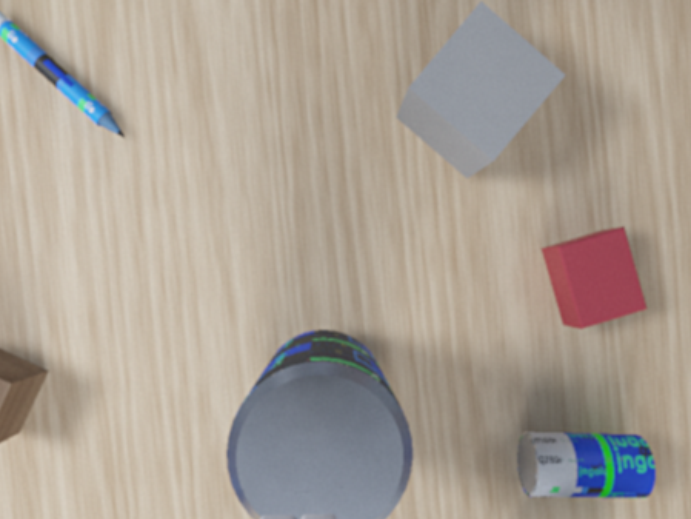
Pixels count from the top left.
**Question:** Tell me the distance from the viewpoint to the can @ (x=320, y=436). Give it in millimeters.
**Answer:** 198mm.

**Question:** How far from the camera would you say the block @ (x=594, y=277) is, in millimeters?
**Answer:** 300mm.

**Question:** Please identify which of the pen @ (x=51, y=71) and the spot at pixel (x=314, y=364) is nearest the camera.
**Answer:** The spot at pixel (x=314, y=364).

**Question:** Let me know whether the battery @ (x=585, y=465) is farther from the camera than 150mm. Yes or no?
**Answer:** Yes.

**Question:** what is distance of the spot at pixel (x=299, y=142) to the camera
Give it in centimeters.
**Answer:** 32.3cm.

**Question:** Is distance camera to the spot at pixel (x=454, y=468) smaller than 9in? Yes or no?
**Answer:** No.

